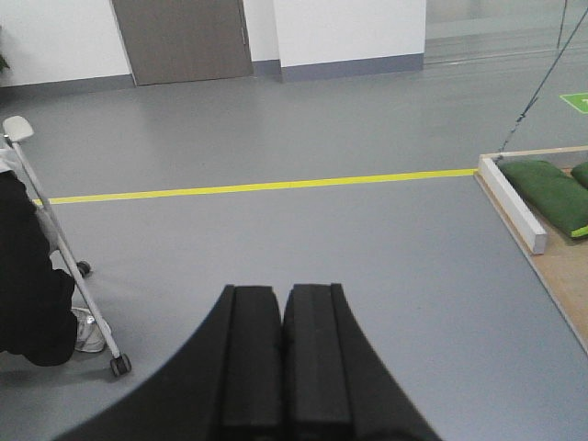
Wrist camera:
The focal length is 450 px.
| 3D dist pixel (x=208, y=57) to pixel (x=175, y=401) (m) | 3.5 |
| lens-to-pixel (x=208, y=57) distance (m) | 3.4 |
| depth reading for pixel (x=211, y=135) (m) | 2.6 |
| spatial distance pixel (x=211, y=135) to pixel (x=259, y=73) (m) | 1.1 |
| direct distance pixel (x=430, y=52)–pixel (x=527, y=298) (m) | 2.3 |
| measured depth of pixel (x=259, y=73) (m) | 3.4 |
